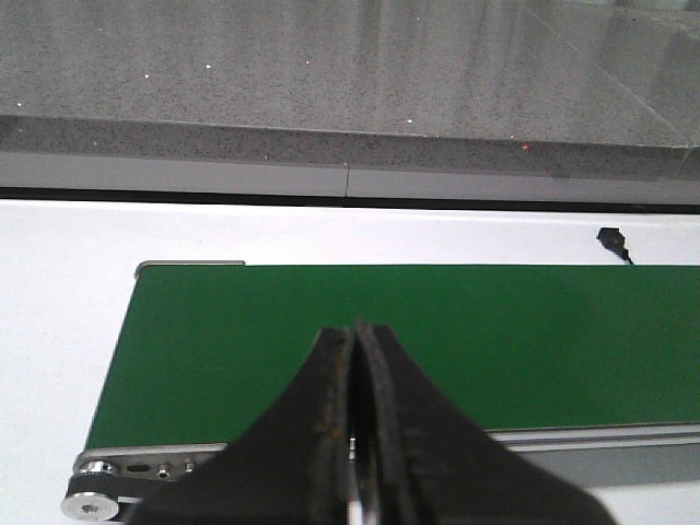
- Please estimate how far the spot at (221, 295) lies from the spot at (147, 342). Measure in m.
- 0.061 m
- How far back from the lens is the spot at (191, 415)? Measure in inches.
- 12.2 in
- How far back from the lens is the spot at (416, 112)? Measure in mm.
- 606 mm
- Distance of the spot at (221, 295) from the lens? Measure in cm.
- 38.9 cm
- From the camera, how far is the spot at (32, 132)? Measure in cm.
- 53.0 cm
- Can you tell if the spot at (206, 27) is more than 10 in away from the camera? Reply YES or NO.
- YES
